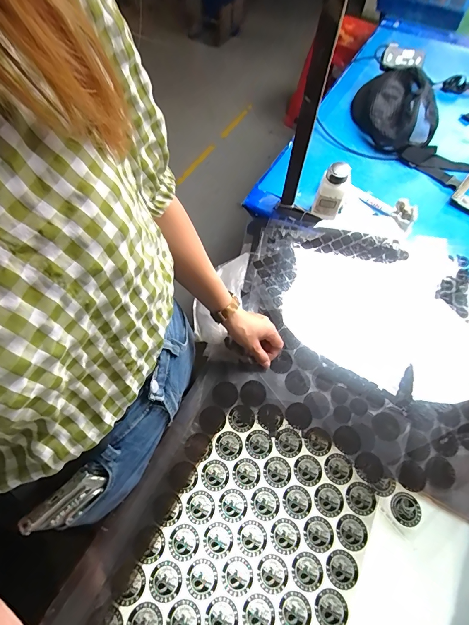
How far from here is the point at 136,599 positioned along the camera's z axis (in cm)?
41.0

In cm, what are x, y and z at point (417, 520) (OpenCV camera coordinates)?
(25.9, 29.3, 47.8)

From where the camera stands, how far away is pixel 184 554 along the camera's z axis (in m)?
0.444

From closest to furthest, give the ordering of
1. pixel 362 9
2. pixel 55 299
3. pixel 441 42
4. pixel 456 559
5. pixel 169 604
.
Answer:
pixel 55 299 → pixel 169 604 → pixel 456 559 → pixel 441 42 → pixel 362 9

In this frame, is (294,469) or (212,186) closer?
(294,469)

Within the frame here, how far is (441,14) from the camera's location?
3.304 ft

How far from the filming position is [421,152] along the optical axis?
795 millimetres

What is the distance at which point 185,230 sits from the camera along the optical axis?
43.9 centimetres

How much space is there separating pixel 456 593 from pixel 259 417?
33.3 cm

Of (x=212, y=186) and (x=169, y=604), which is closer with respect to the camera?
(x=169, y=604)

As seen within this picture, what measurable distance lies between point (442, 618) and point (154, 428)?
0.442 m

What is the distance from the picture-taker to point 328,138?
828mm

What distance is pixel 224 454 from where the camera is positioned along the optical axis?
0.507 m

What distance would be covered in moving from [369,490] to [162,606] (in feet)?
1.037

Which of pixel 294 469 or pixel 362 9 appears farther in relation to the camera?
pixel 362 9

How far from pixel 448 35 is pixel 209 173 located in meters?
1.313

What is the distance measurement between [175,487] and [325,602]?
23.9 cm

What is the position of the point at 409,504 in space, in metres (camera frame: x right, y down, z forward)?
(0.252, 0.277, 0.487)

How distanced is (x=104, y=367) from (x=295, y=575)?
0.396m

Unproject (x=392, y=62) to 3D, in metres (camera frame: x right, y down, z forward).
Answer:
(0.396, -0.630, 0.835)

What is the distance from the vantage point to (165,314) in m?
0.308

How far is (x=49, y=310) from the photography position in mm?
186

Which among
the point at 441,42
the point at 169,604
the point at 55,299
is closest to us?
the point at 55,299
